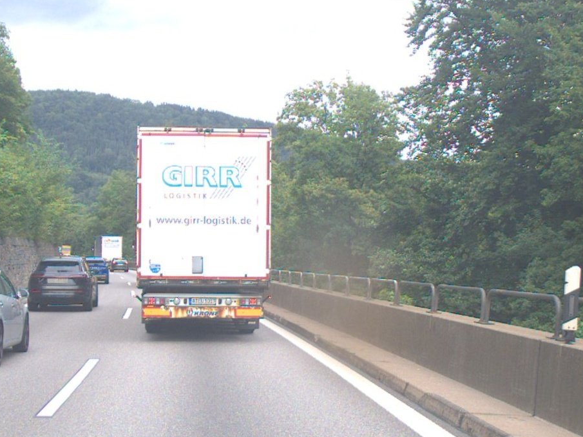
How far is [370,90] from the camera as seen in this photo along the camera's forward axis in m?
57.3

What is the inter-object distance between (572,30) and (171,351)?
18521 mm

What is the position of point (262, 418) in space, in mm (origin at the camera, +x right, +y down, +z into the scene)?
(-290, 1894, 10250)

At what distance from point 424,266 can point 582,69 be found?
890 cm

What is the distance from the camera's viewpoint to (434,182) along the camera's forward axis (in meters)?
34.8

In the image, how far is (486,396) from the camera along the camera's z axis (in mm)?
11181

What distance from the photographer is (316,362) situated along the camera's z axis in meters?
16.2

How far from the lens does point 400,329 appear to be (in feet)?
53.7

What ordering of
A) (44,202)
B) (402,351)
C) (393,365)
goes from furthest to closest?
(44,202) > (402,351) > (393,365)

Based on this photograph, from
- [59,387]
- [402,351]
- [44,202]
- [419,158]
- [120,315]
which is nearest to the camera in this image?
[59,387]

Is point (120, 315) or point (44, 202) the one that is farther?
point (44, 202)

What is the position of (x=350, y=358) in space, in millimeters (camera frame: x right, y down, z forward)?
(938, 2142, 16761)

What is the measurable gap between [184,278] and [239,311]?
1222 mm

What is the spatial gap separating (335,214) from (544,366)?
48737 mm

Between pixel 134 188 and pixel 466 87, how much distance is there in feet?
69.2

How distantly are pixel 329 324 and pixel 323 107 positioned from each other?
36685mm

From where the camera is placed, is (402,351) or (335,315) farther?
(335,315)

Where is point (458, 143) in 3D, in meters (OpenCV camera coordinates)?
(6.10, -2.59, 38.71)

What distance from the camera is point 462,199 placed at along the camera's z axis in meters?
34.8

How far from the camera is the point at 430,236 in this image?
1624 inches

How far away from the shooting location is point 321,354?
17.6 metres

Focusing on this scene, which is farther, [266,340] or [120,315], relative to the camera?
[120,315]

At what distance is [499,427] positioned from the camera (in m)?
8.94
